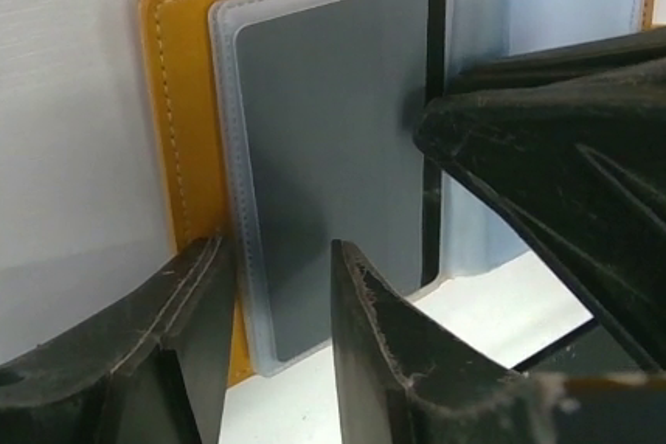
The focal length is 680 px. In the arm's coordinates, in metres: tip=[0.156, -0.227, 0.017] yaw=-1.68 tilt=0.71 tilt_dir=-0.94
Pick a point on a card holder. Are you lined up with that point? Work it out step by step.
Card holder: pixel (306, 42)
Going straight down, the gripper lands at: (262, 236)
Offset right in the image ≈ 0.011 m
Offset up in the image ≈ 0.043 m
Image right, in the arm's axes = (cos(yaw), sin(yaw)) = (cos(-1.68), sin(-1.68)) = (-0.109, -0.994)
Image up, in the arm's axes = (-sin(yaw), cos(yaw)) = (0.994, -0.109)
Move = offset right * image right + offset up * image up = 0.011 * (-0.109, -0.994) + 0.043 * (0.994, -0.109) = (0.042, -0.016) m
Goal = tip + move = (0.156, -0.227) + (0.042, -0.016) = (0.198, -0.243) m
Distance to move = sqrt(0.042^2 + (-0.016)^2) = 0.045 m
Lined up (within 0.02 m)? 0.045 >= 0.02, so no
